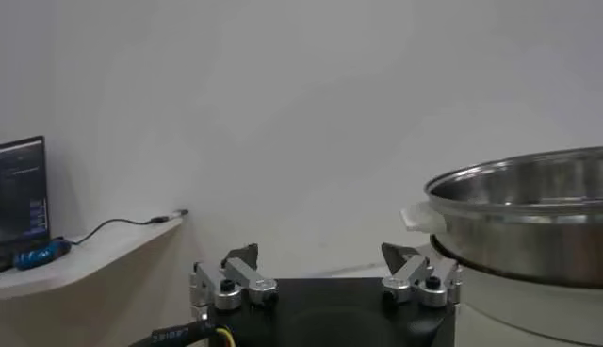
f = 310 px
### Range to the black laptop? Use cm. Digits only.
69.2

